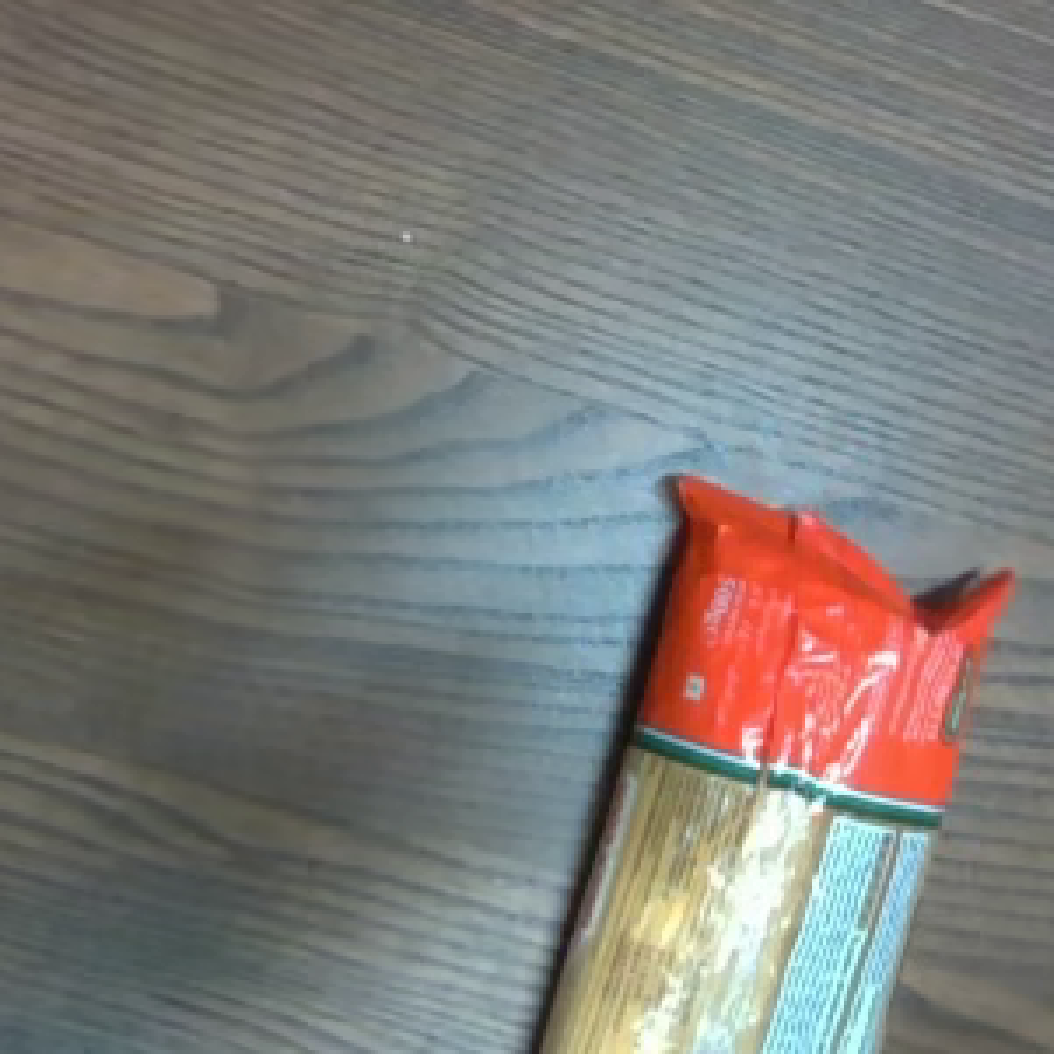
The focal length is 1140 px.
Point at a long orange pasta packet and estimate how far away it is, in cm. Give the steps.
Location: (793, 758)
Opposite edges: (601, 852), (906, 931)
Size in the image = sqrt((906 - 601)^2 + (931 - 852)^2) = 315 px
True size: about 7.8 cm
Distance = focal length * true size / size in the image = 1140 * 7.8 / 315 = 28.2 cm
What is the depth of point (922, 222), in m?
0.313
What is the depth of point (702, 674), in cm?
27.8
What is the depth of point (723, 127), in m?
0.306
